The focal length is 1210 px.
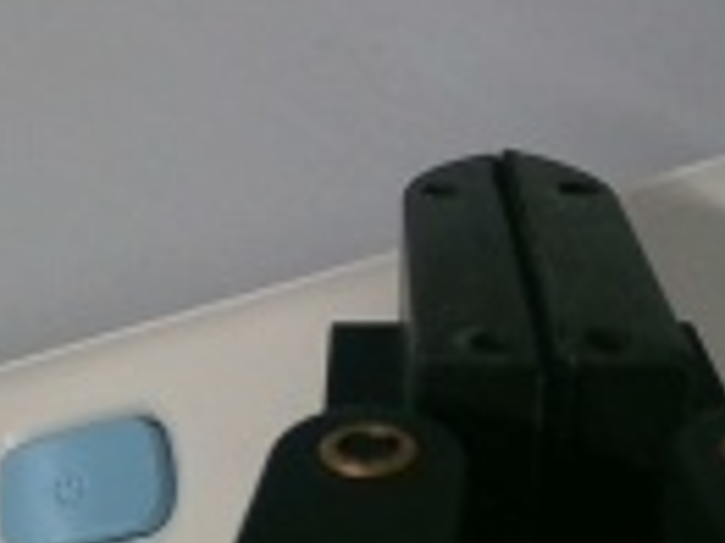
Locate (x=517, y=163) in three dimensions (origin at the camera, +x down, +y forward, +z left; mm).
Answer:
(-9, 102, -13)

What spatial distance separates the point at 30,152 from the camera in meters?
0.170

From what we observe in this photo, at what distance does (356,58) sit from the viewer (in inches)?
6.21

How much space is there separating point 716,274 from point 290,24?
0.248 feet

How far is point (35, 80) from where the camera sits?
17.3 centimetres

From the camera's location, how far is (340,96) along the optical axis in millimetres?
157

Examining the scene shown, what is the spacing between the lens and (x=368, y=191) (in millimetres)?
151

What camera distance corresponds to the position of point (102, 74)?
0.169 meters

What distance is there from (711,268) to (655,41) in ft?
0.150

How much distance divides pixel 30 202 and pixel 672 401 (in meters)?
0.114

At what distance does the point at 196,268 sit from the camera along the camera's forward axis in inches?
6.12

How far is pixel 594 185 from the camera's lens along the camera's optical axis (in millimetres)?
96

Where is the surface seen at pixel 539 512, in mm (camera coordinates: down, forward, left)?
(15, 77, -11)

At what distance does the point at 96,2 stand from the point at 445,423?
11.7 centimetres

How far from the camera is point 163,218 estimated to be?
0.523ft

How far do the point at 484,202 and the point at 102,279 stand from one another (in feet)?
0.254

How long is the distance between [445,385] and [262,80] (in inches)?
3.66

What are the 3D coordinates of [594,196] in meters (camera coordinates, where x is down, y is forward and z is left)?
(-0.006, 0.094, -0.018)
